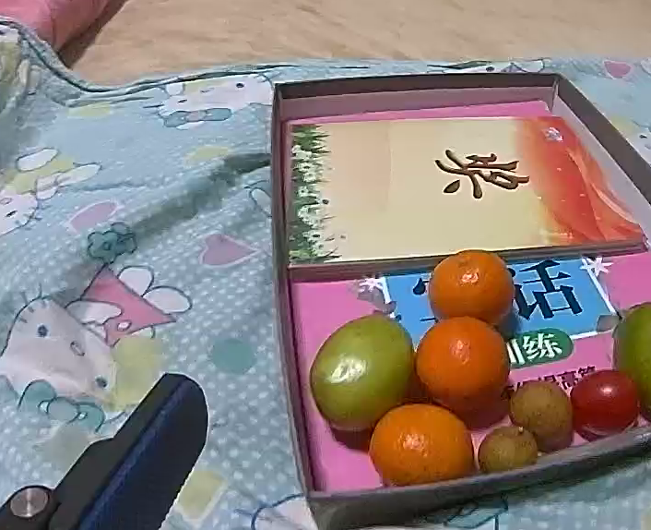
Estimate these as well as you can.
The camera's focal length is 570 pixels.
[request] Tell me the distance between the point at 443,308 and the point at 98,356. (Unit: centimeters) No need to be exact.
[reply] Roughly 17 cm.
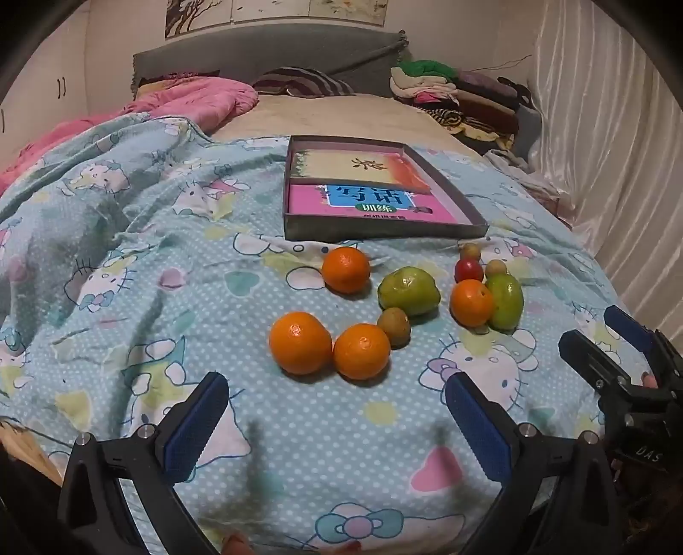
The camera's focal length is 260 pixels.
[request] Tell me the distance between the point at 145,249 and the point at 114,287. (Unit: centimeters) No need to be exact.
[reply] Roughly 6 cm.
